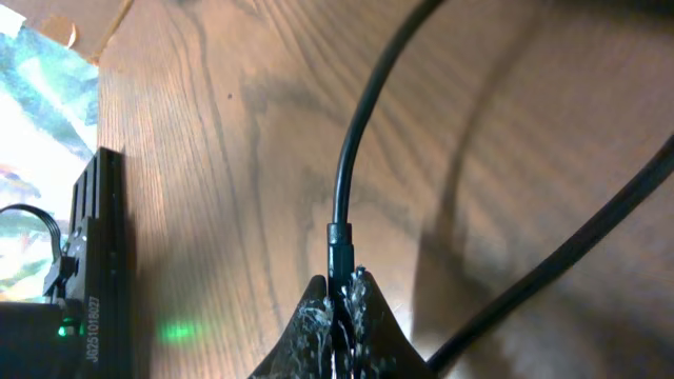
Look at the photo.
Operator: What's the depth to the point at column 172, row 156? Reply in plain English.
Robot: In this image, the depth of the point at column 172, row 156 is roughly 0.275 metres.
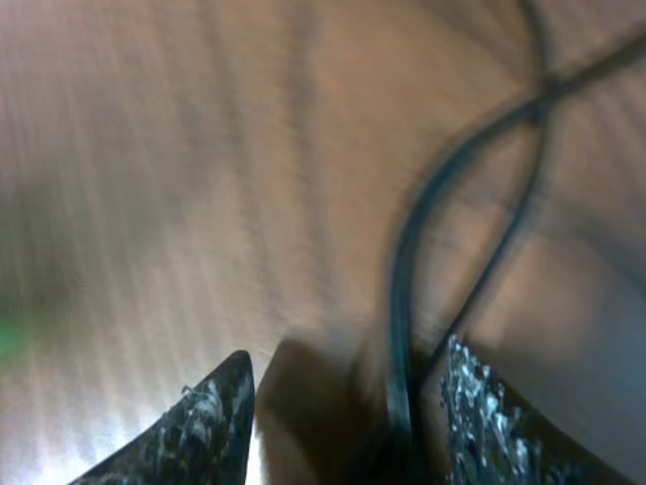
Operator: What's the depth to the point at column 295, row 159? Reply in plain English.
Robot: In this image, the depth of the point at column 295, row 159 is roughly 0.120 metres.
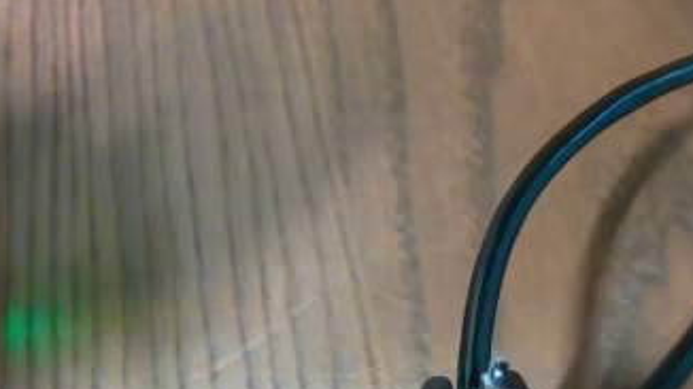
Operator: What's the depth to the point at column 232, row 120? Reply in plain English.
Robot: In this image, the depth of the point at column 232, row 120 is roughly 0.163 metres.
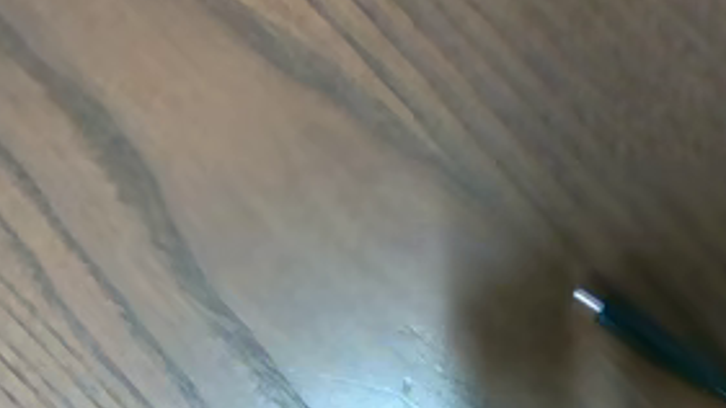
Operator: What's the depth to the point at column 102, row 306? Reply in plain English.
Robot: In this image, the depth of the point at column 102, row 306 is roughly 0.216 metres.
